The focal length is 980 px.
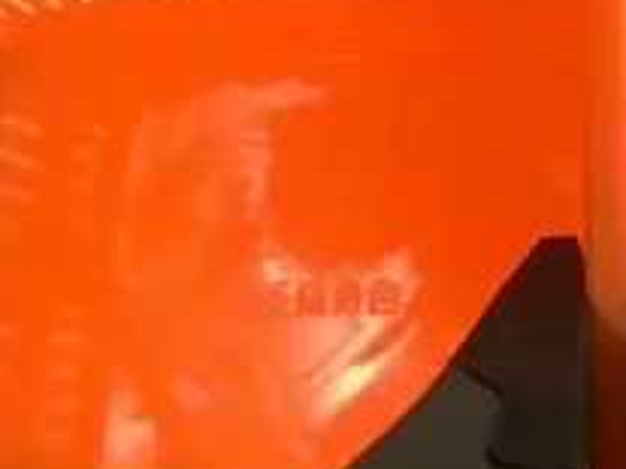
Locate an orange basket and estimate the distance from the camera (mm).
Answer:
(119, 198), 211 mm

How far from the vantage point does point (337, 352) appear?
18.2 centimetres

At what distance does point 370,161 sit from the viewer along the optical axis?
18.6 cm

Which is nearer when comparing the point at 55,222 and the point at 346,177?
the point at 346,177

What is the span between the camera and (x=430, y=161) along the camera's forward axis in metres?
0.180

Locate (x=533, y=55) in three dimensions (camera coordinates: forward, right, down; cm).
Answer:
(17.3, 4.0, -3.3)

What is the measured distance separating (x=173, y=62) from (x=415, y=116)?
5.8cm

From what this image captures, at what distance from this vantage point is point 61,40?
0.225 metres

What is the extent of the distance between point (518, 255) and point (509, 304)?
0.268 feet

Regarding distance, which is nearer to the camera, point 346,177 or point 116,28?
point 346,177

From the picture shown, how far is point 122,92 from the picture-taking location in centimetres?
21.5

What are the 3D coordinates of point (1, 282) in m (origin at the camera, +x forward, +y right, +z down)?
(0.221, -0.064, 0.009)

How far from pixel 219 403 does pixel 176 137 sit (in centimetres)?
5.5

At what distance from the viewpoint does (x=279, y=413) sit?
185mm

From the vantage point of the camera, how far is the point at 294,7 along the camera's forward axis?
0.199 meters

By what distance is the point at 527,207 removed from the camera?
6.65 inches

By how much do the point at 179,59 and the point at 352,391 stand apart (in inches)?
3.15
